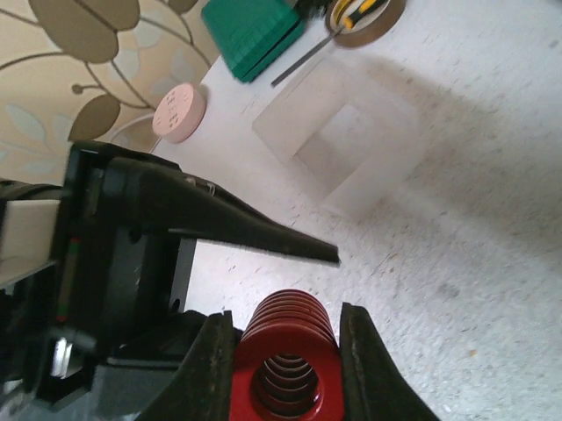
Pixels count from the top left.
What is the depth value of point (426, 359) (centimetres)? Relative to the camera, point (426, 359) sits at a depth of 25.9 centimetres.
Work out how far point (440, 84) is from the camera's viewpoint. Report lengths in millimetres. Relative to the camera, point (440, 84) sits at a depth of 334 millimetres.
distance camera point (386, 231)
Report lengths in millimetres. The range from the camera to point (386, 231) is 312 millimetres.
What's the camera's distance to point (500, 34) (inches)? The camera sees point (500, 34) at a depth of 12.5 inches.
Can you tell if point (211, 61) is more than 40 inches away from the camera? No.
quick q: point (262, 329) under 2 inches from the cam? No.
